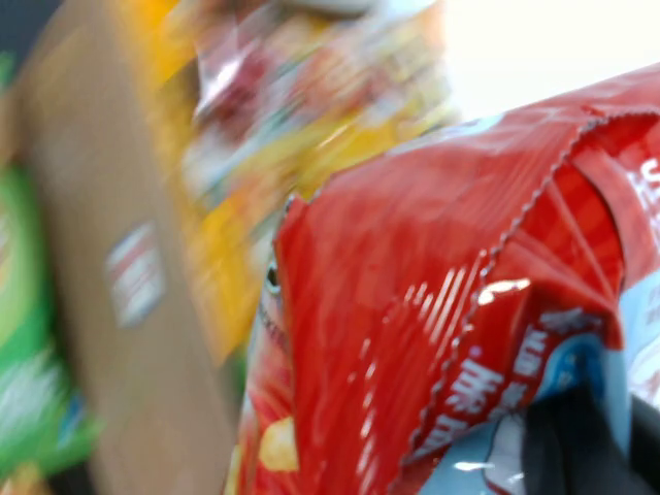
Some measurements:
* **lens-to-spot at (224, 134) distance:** 29.8 centimeters
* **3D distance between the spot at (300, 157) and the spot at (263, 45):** 6.1 centimeters
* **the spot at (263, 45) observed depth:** 29.1 centimeters
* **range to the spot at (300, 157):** 32.9 centimeters
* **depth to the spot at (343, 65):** 31.6 centimeters
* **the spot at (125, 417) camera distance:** 35.5 centimeters
